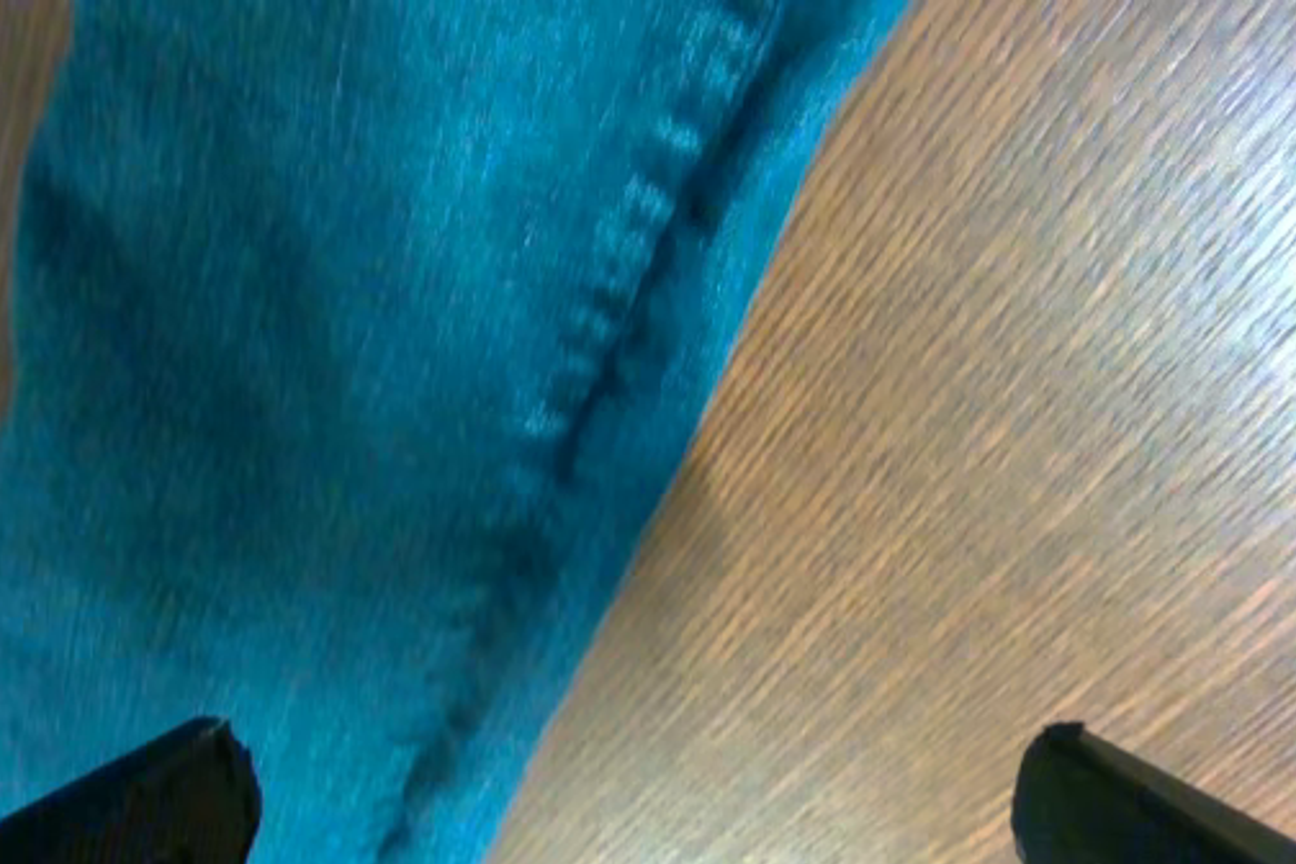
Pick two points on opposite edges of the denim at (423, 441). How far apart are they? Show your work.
Physical size ≈ 12.7 cm
Opposite edges: (17, 351), (663, 494)
Size in the image = √((663 − 17)² + (494 − 351)²) = 662 px
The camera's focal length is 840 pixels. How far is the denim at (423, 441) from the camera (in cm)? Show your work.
Depth = focal length × physical size / size in the image = 840 × 12.7 / 662 = 16.1 cm
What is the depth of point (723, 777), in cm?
18.6
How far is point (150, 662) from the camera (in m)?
0.184
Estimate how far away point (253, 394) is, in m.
0.164
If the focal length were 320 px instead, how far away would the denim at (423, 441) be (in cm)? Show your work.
Depth = focal length × physical size / size in the image = 320 × 12.7 / 662 = 6.1 cm
